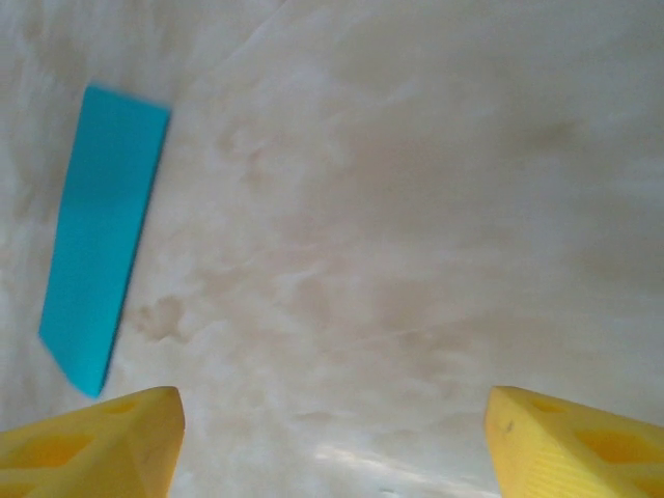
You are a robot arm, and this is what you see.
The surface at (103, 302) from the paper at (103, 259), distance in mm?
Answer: 28 mm
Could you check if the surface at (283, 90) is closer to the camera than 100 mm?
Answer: nope
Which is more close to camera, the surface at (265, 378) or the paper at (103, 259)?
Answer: the surface at (265, 378)
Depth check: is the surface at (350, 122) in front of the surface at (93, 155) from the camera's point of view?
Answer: yep
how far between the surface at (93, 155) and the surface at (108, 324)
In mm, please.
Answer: 116 mm
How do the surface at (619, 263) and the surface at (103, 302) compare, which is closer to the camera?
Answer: the surface at (619, 263)
